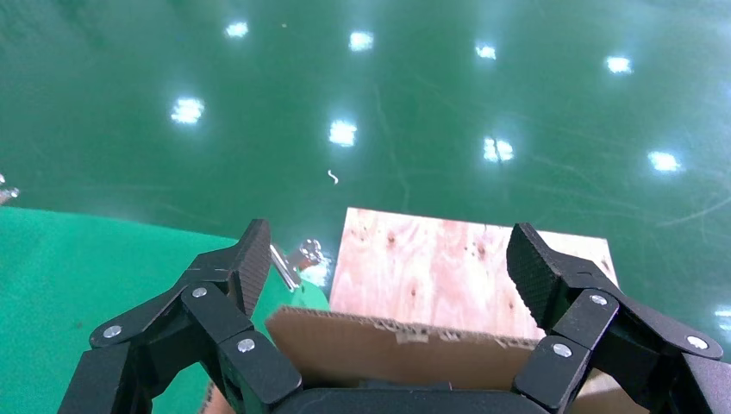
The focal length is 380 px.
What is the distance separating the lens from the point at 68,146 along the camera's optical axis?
24.03 inches

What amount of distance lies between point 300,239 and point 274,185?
0.338 ft

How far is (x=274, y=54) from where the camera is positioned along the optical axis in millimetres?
723

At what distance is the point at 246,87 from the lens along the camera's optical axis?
0.678 m

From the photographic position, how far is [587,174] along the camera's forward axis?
58.8 centimetres

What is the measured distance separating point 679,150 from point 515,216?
0.324 metres

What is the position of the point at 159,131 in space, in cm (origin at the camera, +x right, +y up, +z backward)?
(-34.8, 13.3, -62.5)

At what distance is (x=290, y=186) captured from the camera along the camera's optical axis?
572mm

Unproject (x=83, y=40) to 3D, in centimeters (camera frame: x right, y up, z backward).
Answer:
(-56.9, 34.2, -74.3)

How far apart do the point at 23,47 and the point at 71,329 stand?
2.060ft

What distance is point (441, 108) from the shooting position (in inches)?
25.98

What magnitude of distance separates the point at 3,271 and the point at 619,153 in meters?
0.922

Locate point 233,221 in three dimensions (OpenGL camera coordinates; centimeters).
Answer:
(-19.4, -1.4, -54.1)

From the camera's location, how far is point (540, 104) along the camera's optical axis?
66.6cm

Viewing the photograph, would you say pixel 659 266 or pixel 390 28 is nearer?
pixel 659 266

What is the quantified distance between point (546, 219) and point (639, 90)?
36.7 centimetres

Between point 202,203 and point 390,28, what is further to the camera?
point 390,28

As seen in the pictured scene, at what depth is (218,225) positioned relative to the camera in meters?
0.537

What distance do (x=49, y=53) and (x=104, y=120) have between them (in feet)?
0.781

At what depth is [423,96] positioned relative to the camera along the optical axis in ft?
2.212
